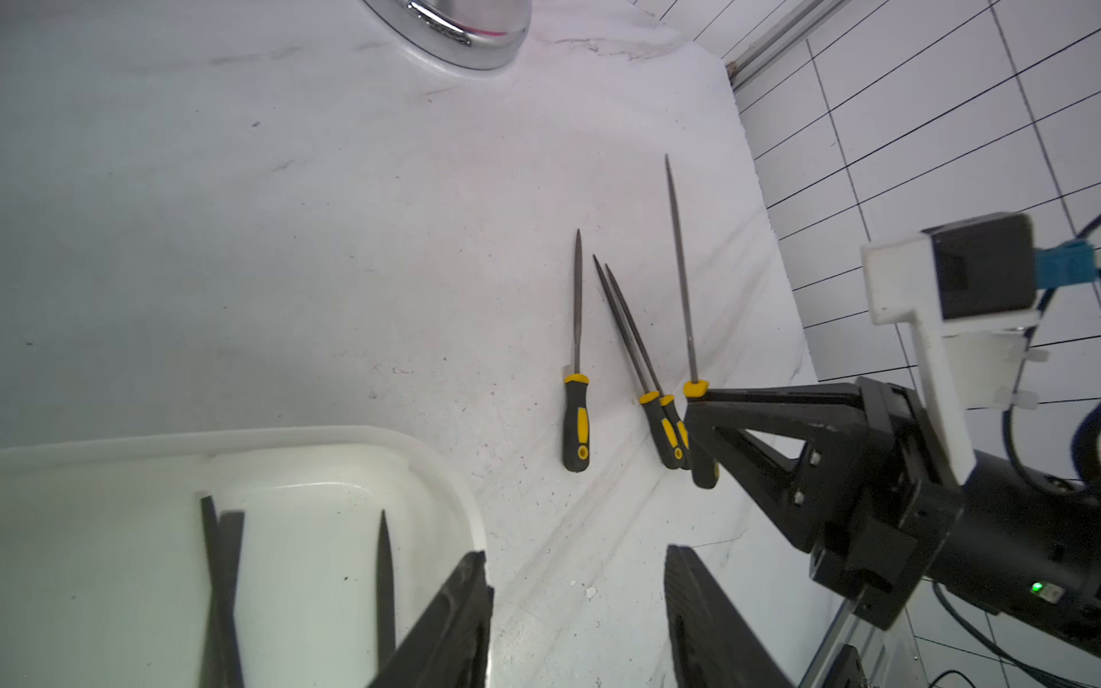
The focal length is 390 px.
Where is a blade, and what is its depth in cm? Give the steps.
Position in the image: (578, 230)
Endpoints: (578, 229), (578, 372)
Size in the image = 372 − 229 = 143 px
Real size ≈ 11.5 cm
Depth = focal length × real size ÷ size in the image = 390 × 11.5 ÷ 143 = 31.4 cm
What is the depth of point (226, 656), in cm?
14.7
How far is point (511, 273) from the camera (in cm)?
27.3
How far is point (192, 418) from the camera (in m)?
0.158
